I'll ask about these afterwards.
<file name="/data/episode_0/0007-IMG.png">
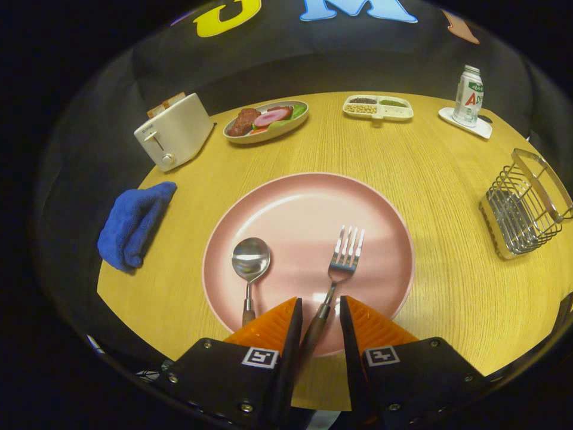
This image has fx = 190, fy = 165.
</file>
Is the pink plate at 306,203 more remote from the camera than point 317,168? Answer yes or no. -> No
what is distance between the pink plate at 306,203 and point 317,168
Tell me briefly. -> ~3.0 inches
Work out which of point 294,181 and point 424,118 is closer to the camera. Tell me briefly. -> Point 294,181, I think.
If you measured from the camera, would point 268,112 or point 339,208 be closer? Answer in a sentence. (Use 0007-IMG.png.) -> That would be point 339,208.
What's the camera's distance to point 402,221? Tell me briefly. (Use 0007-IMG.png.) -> 6.2 inches or so.
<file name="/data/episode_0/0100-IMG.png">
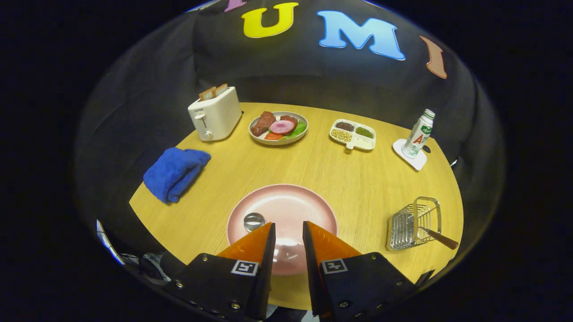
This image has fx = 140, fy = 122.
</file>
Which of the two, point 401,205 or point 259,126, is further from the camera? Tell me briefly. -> Probably point 259,126.
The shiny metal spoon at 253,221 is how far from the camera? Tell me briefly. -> Estimated at 9.7 inches.
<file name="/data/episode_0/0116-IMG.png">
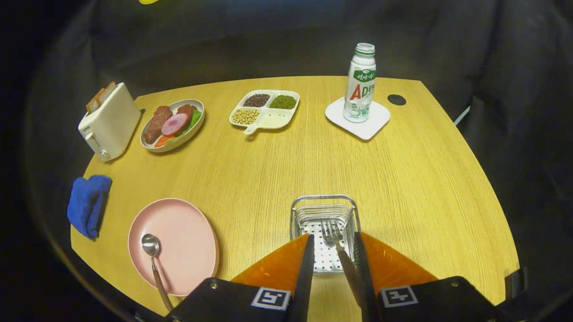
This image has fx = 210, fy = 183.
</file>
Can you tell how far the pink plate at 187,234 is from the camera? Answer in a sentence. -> The pink plate at 187,234 sits about 11.9 inches away.
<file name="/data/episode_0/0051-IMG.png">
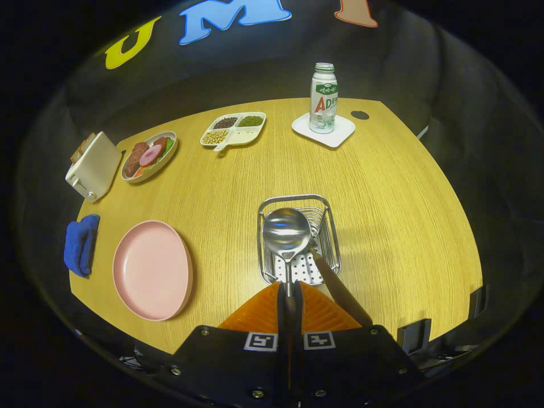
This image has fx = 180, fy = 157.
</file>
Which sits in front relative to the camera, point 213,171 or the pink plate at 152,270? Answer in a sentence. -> That would be the pink plate at 152,270.
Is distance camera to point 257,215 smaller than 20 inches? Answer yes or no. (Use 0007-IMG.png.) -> Yes
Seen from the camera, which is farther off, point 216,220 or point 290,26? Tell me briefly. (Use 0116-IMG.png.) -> point 290,26
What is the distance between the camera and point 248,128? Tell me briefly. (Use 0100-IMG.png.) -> Roughly 20.2 inches from the viewpoint.
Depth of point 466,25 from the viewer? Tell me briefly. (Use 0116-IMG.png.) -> About 10.5 inches from the camera.
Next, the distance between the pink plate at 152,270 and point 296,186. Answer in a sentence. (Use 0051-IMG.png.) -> The distance is about 12.6 inches.
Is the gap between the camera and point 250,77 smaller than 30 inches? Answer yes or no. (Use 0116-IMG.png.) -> Yes
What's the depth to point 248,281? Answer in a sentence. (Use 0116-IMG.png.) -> The depth is 3.5 inches.
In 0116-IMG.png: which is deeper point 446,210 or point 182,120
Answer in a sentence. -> Point 182,120 is farther.
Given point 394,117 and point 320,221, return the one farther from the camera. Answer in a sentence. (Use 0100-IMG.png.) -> Point 394,117 is more distant.
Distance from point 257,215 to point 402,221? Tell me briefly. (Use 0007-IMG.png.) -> Looks like 6.4 inches.
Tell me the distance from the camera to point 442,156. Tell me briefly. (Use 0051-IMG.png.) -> Roughly 15.7 inches from the viewpoint.
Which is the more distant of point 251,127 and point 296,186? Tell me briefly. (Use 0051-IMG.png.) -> Point 251,127.
